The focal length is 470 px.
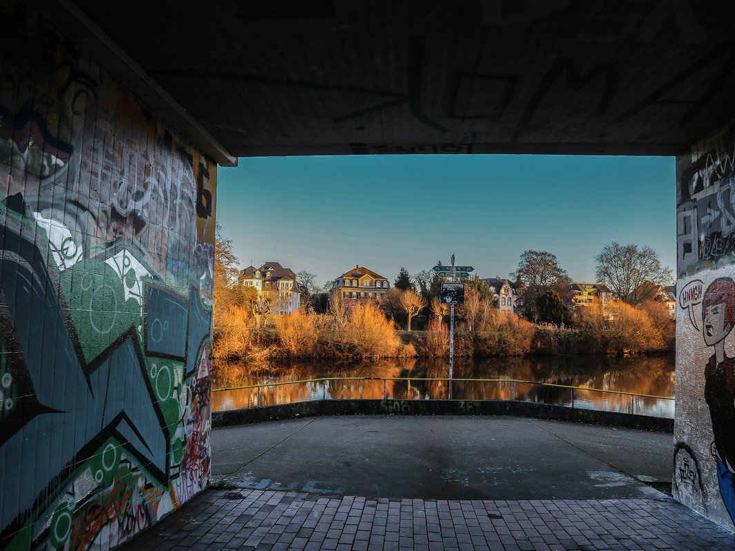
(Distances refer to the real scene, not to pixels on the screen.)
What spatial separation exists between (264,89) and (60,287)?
2378 millimetres

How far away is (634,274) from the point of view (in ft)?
150

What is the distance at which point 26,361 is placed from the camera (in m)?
2.99

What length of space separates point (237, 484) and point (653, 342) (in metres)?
43.7

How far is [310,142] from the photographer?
5574 millimetres

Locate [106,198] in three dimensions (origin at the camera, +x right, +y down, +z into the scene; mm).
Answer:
(-2133, -627, 3816)

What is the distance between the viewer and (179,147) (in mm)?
5090

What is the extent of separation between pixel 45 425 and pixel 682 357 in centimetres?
632

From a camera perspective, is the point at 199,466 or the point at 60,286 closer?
the point at 60,286

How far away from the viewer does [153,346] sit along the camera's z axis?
458cm

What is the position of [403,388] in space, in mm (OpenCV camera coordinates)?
(1786, 5632, 23115)

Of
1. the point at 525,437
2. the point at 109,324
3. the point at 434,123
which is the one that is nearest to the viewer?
the point at 109,324

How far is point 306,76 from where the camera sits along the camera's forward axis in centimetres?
402

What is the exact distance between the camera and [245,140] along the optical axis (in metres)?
5.59

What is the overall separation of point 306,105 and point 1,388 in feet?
11.0

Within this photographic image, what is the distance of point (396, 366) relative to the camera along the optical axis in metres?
31.9

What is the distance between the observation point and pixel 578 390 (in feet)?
73.8

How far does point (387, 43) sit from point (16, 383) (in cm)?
341

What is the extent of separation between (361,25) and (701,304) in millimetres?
4667

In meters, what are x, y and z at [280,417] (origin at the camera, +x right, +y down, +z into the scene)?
(-2.03, 3.31, 10.90)

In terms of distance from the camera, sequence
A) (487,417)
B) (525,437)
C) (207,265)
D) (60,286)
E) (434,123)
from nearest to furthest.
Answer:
(60,286) < (434,123) < (207,265) < (525,437) < (487,417)

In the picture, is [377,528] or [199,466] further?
[199,466]
